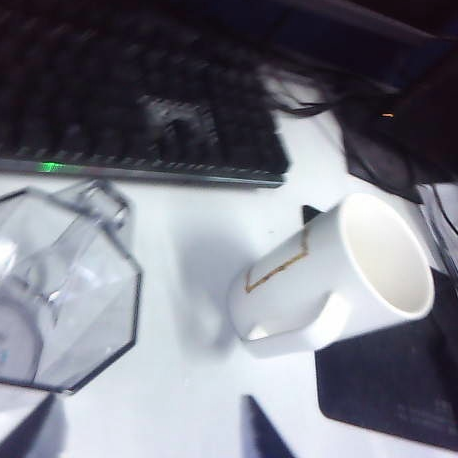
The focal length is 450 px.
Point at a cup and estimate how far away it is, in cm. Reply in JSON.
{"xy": [351, 275], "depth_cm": 25.7}
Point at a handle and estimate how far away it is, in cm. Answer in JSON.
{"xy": [324, 328], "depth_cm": 25.2}
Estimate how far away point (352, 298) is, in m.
0.26
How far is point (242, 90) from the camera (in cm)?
41.4
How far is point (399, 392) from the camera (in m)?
0.41
